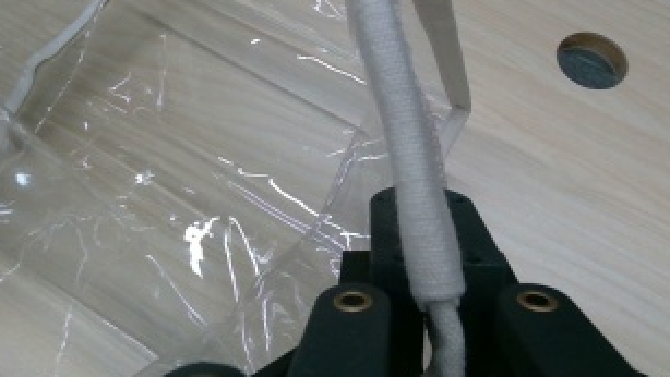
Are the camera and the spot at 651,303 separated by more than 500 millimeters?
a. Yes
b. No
b. No
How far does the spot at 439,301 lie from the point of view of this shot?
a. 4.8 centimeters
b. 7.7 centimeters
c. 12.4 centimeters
b. 7.7 centimeters
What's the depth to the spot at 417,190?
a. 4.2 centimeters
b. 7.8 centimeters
b. 7.8 centimeters
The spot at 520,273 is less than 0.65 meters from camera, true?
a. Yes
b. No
a. Yes
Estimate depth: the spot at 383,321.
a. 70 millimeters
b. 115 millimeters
a. 70 millimeters
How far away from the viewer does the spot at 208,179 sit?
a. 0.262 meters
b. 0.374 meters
a. 0.262 meters
